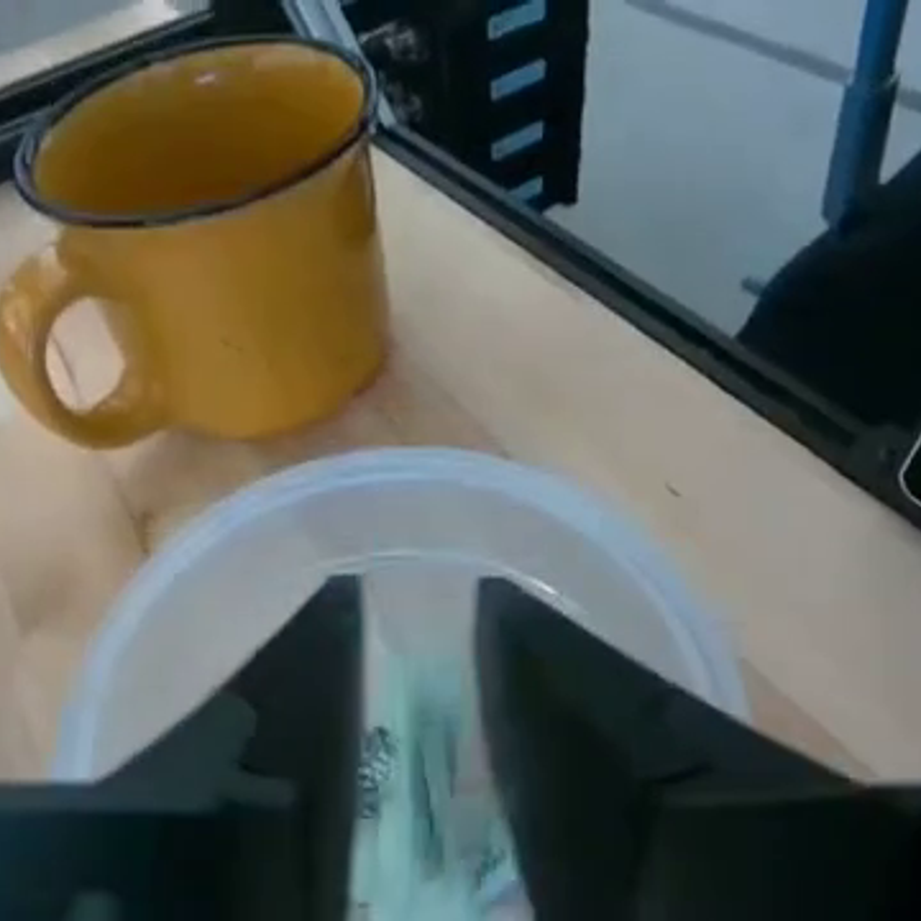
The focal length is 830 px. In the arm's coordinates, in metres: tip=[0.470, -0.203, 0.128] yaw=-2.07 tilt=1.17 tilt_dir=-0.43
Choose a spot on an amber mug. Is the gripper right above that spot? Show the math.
Amber mug: pixel (193, 167)
Where the gripper would land: (461, 866)
Offset right in the image ≈ -0.068 m
Offset up in the image ≈ 0.212 m
Image right, in the arm's axes = (cos(yaw), sin(yaw)) = (cos(-2.07), sin(-2.07)) = (-0.479, -0.878)
Image up, in the arm's axes = (-sin(yaw), cos(yaw)) = (0.878, -0.479)
Move = offset right * image right + offset up * image up = -0.068 * (-0.479, -0.878) + 0.212 * (0.878, -0.479) = (0.219, -0.042) m
New position = tip + move = (0.470, -0.203) + (0.219, -0.042) = (0.689, -0.245) m
Length of the move = sqrt(0.219^2 + (-0.042)^2) = 0.223 m
Lined up (within 0.02 m)? 0.223 >= 0.02, so no
